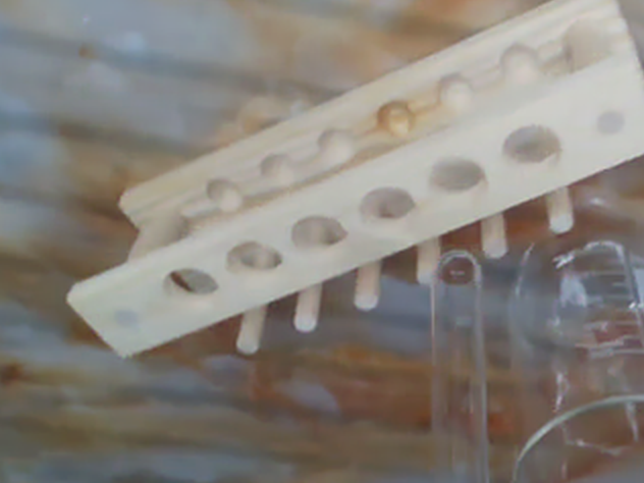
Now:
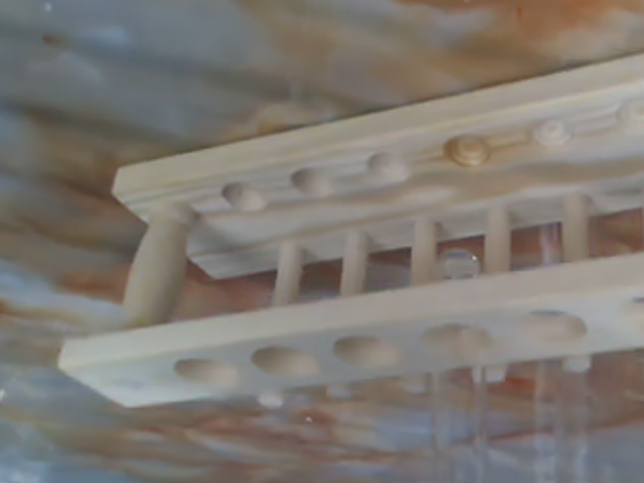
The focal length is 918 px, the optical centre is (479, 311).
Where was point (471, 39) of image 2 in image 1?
[400, 16]
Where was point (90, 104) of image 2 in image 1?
[111, 115]
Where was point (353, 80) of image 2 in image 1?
[315, 66]
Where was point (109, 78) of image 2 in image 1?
[127, 85]
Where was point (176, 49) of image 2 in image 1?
[180, 50]
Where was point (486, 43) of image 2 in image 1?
[411, 19]
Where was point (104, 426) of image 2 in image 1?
out of view
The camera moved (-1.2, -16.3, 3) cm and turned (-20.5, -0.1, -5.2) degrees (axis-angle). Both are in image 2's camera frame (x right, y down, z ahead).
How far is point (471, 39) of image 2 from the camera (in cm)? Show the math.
Match in image 1: (400, 16)
Lens distortion: small
With the camera's turn undone = (400, 16) rotated by (20.5, 0.1, 5.2) degrees = (435, -422)
Shift in y = -422 - 39 = -461 px
Pixels from centre = -422 - 311 = -733 px
Depth = (focal length * move down - pixels from centre * move ahead) / shift = (918 * (-16.3) - (-733) * 3) / (-461) = (-14963.4 - (-2199)) / (-461) = -12764.4 / (-461) = 27.7 cm
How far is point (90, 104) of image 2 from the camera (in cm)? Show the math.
Match in image 1: (111, 115)
Lens distortion: small
With the camera's turn undone = (111, 115) rotated by (20.5, 0.1, 5.2) degrees = (90, -316)
Shift in y = -316 - 104 = -420 px
Pixels from centre = -316 - 311 = -627 px
Depth = (focal length * move down - pixels from centre * move ahead) / shift = (918 * (-16.3) - (-627) * 3) / (-420) = (-14963.4 - (-1881)) / (-420) = -13082.4 / (-420) = 31.1 cm
